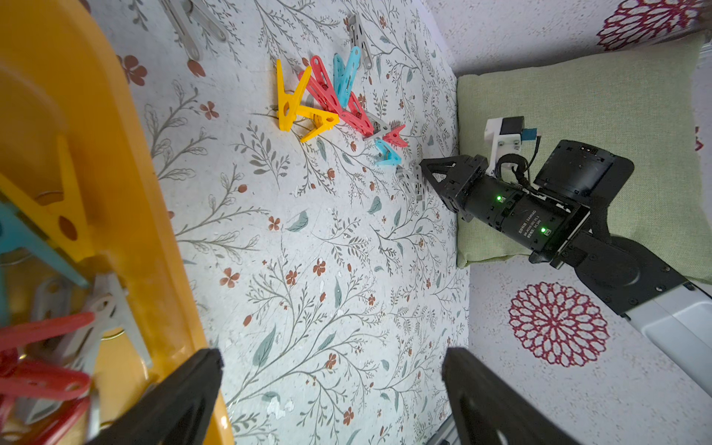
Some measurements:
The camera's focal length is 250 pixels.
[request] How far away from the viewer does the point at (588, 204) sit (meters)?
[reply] 0.260 m
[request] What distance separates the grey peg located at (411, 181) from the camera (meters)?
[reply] 0.409 m
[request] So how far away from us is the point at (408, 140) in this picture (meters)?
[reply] 0.407 m
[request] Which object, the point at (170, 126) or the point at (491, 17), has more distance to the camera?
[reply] the point at (491, 17)
